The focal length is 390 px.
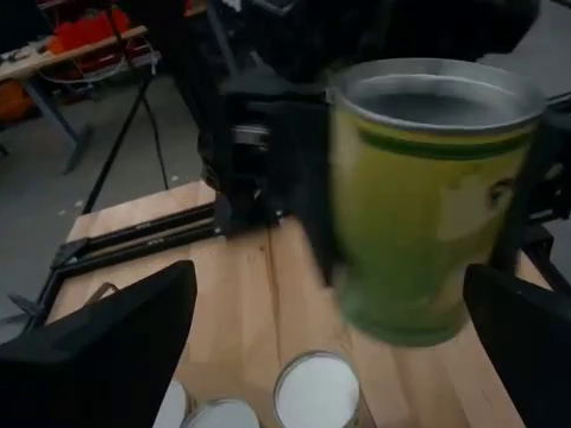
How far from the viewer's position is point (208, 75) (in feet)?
1.69

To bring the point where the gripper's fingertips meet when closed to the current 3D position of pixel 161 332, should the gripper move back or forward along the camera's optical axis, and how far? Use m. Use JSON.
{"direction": "back", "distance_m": 0.025}

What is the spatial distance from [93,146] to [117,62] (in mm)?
1039

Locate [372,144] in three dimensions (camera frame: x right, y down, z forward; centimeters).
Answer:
(2.7, -2.2, 11.8)

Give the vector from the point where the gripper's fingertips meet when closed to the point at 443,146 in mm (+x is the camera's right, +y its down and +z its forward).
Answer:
(30, -39, 0)

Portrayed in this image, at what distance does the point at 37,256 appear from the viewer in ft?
8.01

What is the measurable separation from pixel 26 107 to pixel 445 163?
5.22 meters

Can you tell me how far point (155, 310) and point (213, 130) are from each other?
1.536ft

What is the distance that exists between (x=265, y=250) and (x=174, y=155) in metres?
2.44

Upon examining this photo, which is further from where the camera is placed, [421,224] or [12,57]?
[12,57]

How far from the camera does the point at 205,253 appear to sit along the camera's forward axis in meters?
0.65

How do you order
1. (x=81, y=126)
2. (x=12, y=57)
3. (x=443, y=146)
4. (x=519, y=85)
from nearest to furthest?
1. (x=443, y=146)
2. (x=519, y=85)
3. (x=12, y=57)
4. (x=81, y=126)

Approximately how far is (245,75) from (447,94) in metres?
0.10

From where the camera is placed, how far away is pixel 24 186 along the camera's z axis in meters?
3.24

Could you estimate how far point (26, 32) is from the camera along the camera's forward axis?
384.0 centimetres

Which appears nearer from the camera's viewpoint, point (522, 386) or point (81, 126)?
point (522, 386)

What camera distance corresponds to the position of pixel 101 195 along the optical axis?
2.76 m

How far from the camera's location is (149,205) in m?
0.81

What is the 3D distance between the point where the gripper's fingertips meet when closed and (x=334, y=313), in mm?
403

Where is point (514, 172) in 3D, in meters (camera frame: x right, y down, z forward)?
(0.076, -0.014, 0.124)

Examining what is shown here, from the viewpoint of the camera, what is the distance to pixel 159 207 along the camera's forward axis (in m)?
0.79

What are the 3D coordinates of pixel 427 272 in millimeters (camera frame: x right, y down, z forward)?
(53, 22, 140)

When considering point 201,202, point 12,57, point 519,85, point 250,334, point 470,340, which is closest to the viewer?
point 519,85

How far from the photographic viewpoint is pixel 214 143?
0.53 meters

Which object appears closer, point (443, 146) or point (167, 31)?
point (443, 146)

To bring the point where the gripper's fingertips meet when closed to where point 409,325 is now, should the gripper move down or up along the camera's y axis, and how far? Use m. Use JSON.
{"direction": "down", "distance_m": 0.026}

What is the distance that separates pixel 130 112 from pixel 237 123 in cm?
398.0
